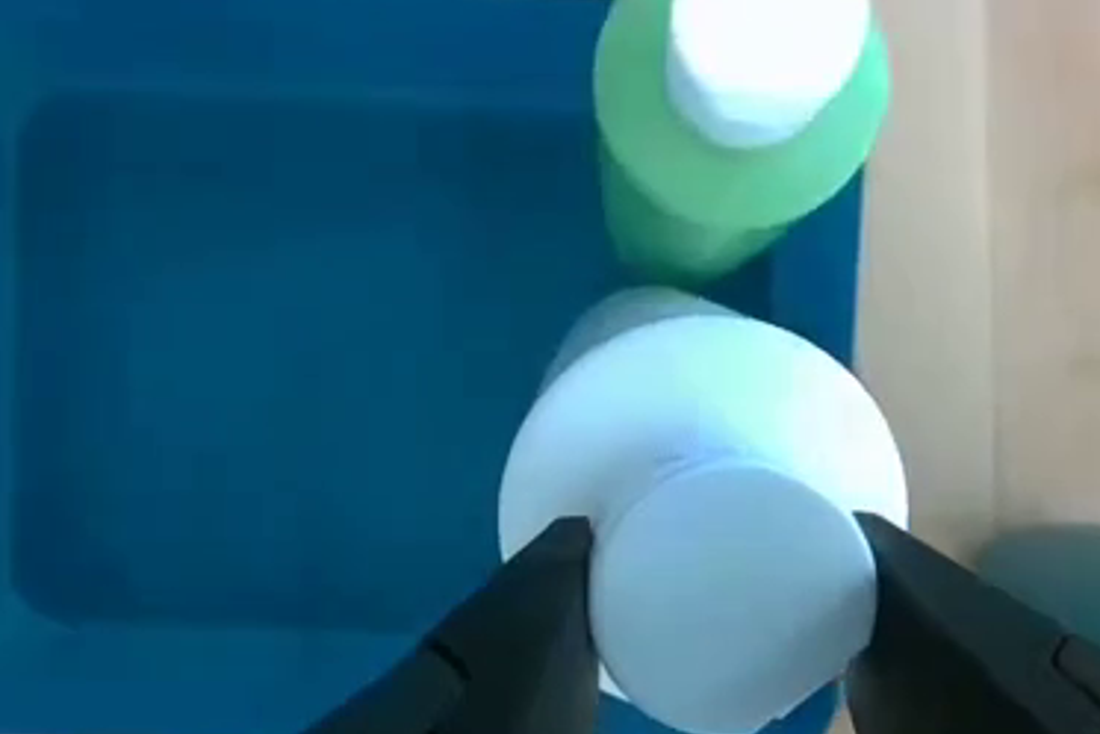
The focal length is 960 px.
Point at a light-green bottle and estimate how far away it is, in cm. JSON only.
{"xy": [741, 66], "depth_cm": 13.2}
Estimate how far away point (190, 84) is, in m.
0.288
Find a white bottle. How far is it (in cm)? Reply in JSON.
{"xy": [732, 641], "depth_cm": 8.9}
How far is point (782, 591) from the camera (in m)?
0.088
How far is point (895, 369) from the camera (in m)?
0.300
